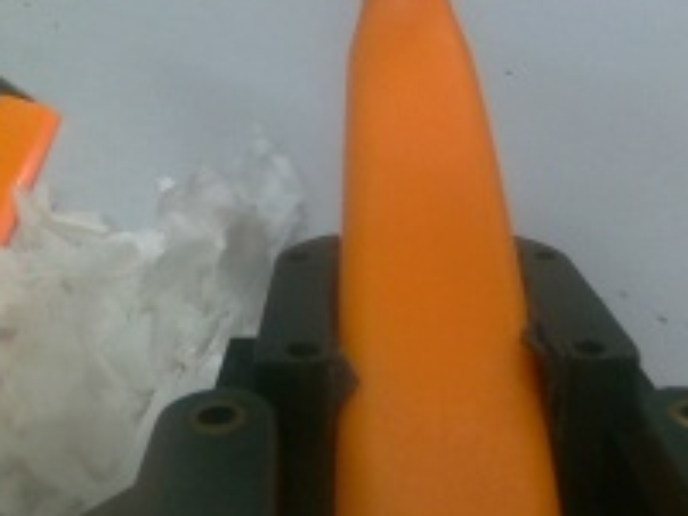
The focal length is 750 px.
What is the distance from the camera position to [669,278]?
18.4cm

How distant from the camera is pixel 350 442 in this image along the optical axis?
0.08m

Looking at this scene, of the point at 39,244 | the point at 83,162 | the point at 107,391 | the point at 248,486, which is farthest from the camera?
the point at 83,162

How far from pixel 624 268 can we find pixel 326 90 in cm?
10.2

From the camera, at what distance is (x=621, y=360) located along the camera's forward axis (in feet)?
0.25

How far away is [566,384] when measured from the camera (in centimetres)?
7.6

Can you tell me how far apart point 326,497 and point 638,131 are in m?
0.18

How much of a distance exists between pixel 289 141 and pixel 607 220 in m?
0.09

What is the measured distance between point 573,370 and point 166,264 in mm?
112

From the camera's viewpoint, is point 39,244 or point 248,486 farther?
point 39,244

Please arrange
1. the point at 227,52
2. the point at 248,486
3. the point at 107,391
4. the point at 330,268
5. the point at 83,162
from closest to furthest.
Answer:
the point at 248,486 → the point at 330,268 → the point at 107,391 → the point at 83,162 → the point at 227,52

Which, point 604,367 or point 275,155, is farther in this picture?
point 275,155

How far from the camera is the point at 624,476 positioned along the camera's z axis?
7.4 centimetres

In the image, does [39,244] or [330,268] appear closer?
[330,268]

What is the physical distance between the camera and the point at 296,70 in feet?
0.77

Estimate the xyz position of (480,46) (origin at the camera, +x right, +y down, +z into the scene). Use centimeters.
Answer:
(4.6, -7.1, 24.8)

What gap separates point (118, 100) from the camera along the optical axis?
21.9cm

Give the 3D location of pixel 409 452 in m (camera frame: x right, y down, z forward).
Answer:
(0.007, 0.020, 0.077)

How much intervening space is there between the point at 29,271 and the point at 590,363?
5.43 inches

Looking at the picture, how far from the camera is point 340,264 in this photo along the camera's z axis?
0.11 m

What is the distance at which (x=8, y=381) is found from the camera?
0.15m

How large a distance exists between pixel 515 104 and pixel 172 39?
0.11 metres

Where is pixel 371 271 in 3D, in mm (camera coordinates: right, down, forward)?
(3, 2, 93)
